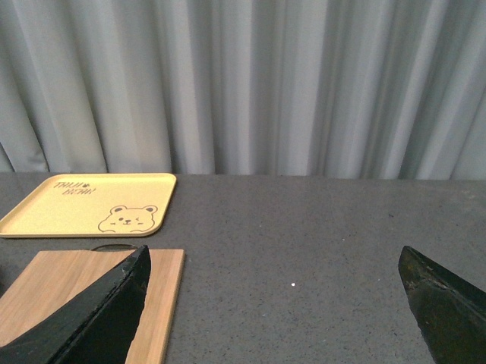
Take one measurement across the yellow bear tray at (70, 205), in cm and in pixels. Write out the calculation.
True size ~ 30.8 cm
Opposite edges: (16, 206), (167, 204)
Size in pixels = sqrt((167 - 16)**2 + (206 - 204)**2) = 151 px
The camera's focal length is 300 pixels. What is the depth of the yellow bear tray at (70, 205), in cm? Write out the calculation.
Depth = focal length * true size / size in pixels = 300 * 30.8 / 151 = 61.2 cm
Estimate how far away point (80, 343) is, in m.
0.065
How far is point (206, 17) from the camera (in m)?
0.601
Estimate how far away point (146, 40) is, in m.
0.599
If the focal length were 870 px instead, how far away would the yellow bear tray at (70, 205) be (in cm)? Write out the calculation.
Depth = focal length * true size / size in pixels = 870 * 30.8 / 151 = 177.5 cm
